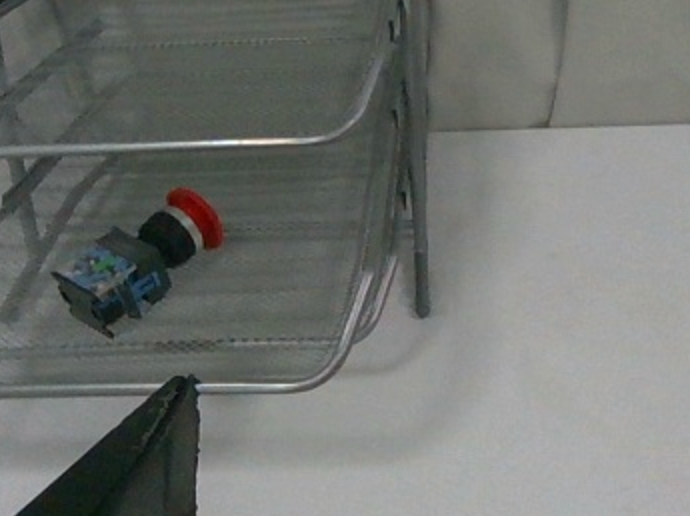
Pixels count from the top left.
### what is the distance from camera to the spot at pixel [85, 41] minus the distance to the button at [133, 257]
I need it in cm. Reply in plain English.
By about 28.1 cm.

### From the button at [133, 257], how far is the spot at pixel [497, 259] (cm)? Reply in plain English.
I'd say 28.7 cm.

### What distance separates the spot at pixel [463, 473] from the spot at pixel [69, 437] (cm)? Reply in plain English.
~22.5 cm

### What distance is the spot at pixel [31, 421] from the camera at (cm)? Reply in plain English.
Looks like 49.1 cm.

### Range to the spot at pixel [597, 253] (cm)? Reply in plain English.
Roughly 58.3 cm.

